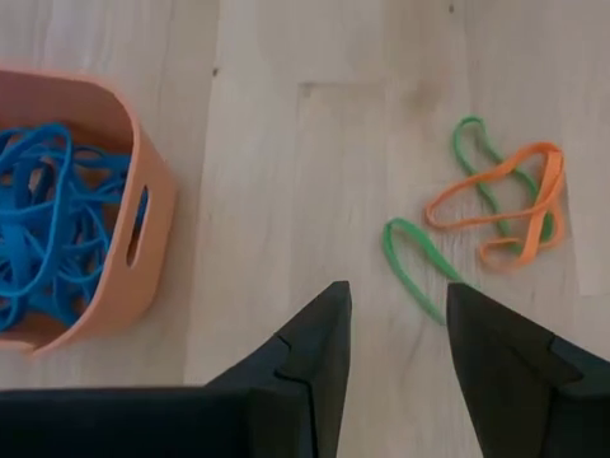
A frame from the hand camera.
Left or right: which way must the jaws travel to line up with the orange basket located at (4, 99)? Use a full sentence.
Aligning the TCP with the orange basket requires a shift to the left.
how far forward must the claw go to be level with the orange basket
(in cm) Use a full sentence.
Measured along the approach axis, the fingertips are short of the orange basket by 8.2 cm.
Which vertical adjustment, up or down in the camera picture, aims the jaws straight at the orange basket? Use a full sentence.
To point right at the orange basket, the image-frame shift for the gripper is up.
